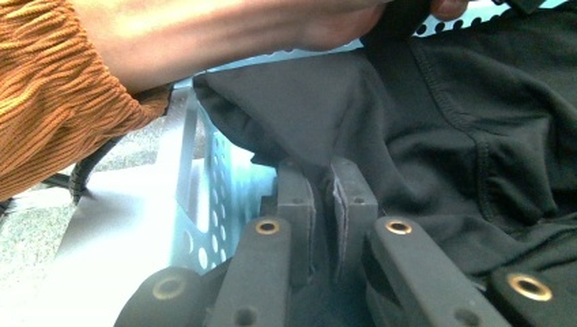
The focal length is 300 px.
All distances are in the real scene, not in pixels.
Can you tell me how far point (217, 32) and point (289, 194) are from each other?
0.090 m

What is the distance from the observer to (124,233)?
0.675ft

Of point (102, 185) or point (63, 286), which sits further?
point (102, 185)

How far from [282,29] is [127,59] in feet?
0.234

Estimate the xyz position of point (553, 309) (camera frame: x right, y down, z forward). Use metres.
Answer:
(0.043, 0.024, 0.048)

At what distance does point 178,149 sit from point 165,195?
0.089ft

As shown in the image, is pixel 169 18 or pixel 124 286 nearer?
pixel 169 18

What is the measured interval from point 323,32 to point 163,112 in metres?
0.091

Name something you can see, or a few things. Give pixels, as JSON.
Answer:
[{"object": "orange sleeve", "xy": [61, 87]}, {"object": "garment", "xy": [441, 128]}]

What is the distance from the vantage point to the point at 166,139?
0.141 metres

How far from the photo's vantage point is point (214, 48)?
0.137m

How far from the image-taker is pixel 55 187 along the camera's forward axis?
1180 mm

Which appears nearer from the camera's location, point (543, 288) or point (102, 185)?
point (543, 288)

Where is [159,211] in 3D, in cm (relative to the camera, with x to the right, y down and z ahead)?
(-4.8, 1.8, 11.1)

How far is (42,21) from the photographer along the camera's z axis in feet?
0.359

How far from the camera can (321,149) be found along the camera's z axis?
4.07 inches

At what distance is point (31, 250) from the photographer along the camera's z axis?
1.011 metres

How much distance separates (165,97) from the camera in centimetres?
15.6
